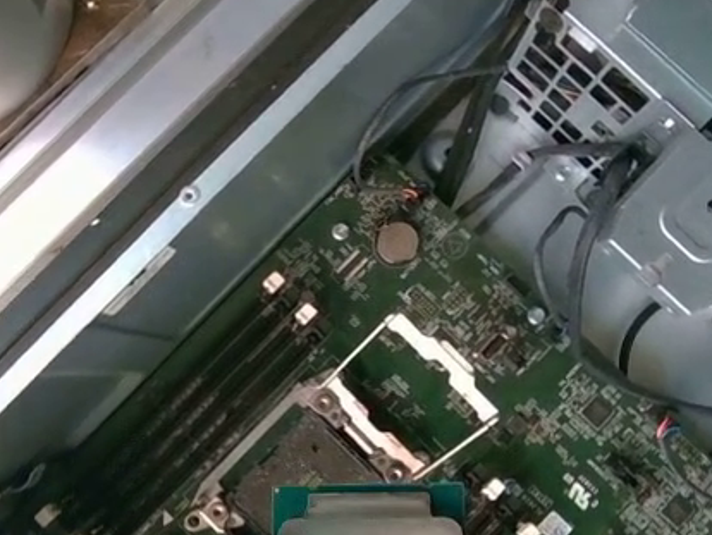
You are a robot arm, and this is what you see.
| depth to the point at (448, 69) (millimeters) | 331 |
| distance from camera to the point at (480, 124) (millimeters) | 344 |
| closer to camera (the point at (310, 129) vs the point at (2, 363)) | point at (2, 363) |
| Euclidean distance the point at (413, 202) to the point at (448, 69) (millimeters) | 66 |
